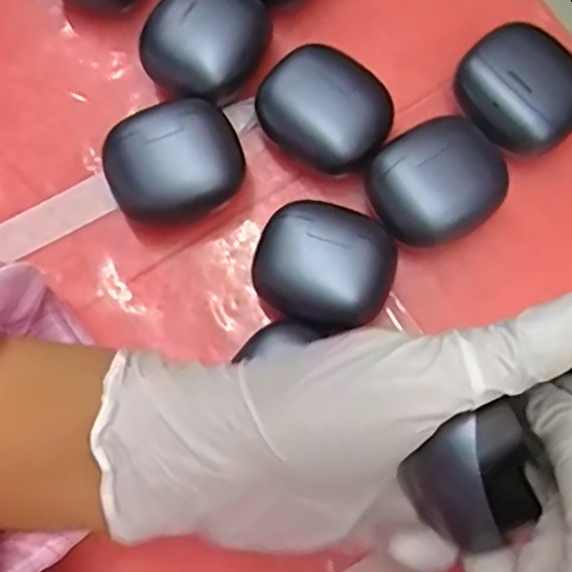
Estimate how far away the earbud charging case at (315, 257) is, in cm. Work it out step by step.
Opposite edges: (251, 266), (396, 266)
Actual size ≈ 6.1 cm
Apparent size = 396 - 251 = 145 px
Focal length ≈ 680 px
Depth = focal length × actual size / apparent size = 680 × 6.1 / 145 = 28.6 cm
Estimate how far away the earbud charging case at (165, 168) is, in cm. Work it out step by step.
Opposite edges: (101, 160), (245, 161)
Actual size ≈ 6.2 cm
Apparent size = √((245 - 101)² + (161 - 160)²) = 144 px
Depth = focal length × actual size / apparent size = 680 × 6.2 / 144 = 29.3 cm
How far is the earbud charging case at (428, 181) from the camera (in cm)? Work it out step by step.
Opposite edges: (378, 218), (496, 146)
Actual size ≈ 5.9 cm
Apparent size = √((496 - 378)² + (218 - 146)²) = 138 px
Depth = focal length × actual size / apparent size = 680 × 5.9 / 138 = 29.1 cm
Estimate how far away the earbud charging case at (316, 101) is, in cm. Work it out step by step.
Opposite edges: (272, 69), (376, 151)
Actual size ≈ 5.8 cm
Apparent size = √((376 - 272)² + (151 - 69)²) = 132 px
Depth = focal length × actual size / apparent size = 680 × 5.8 / 132 = 29.9 cm
